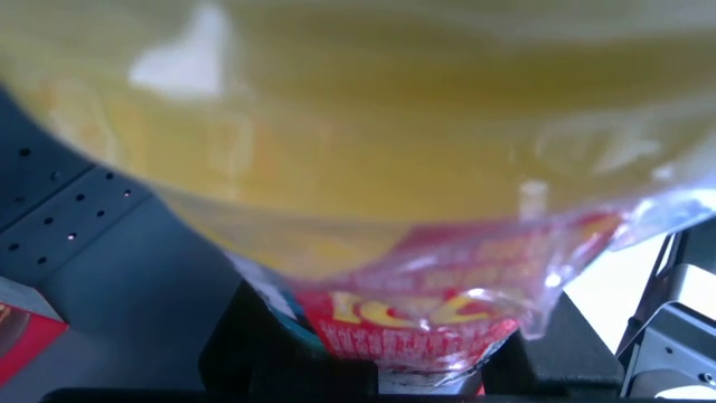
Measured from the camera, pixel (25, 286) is 241 millimeters away.
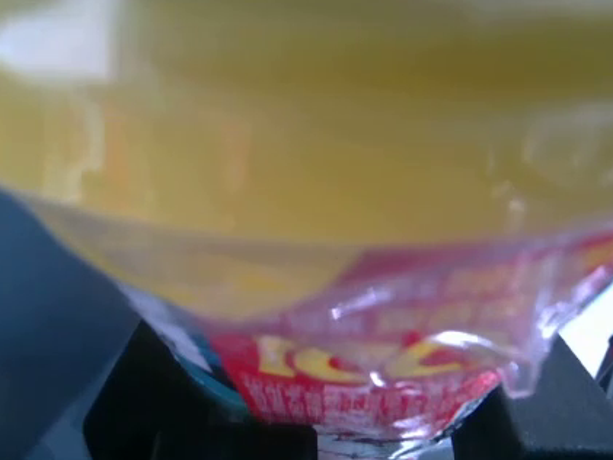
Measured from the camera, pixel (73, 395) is 232 millimeters away.
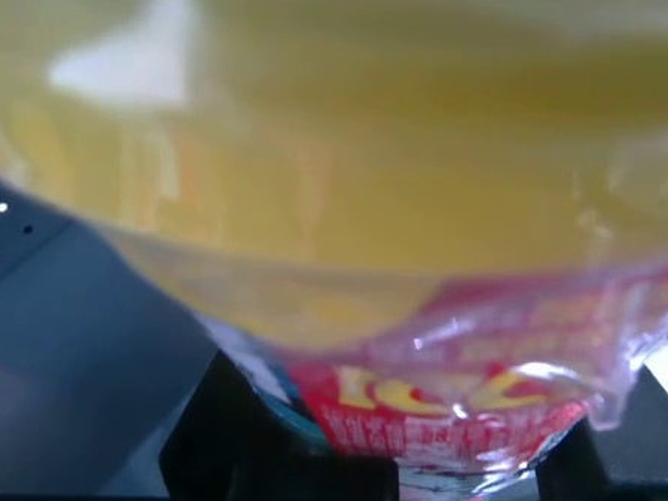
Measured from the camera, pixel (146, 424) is 251 millimeters away.
